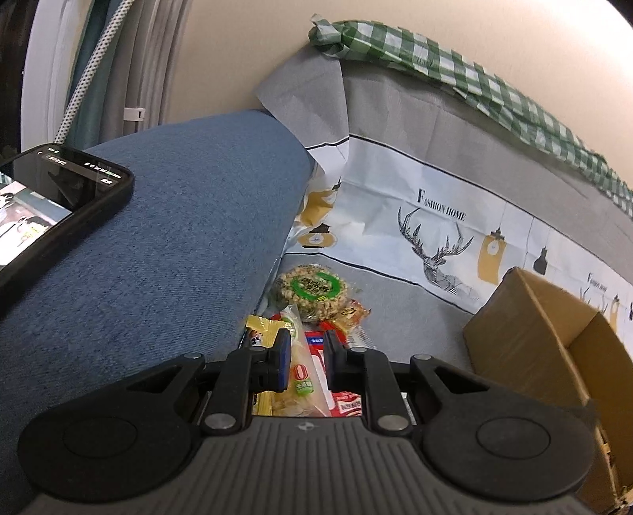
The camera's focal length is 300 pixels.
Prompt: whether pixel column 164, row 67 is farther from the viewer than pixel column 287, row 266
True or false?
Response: True

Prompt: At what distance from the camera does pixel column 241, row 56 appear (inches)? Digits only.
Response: 24.7

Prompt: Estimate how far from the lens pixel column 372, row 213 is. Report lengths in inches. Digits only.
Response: 21.9

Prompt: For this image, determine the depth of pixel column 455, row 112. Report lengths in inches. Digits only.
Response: 19.3

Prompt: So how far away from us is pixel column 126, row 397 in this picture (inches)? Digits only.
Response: 2.4

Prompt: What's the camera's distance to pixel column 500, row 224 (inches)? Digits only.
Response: 21.7

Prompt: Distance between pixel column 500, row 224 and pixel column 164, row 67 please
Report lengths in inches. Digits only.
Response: 36.8

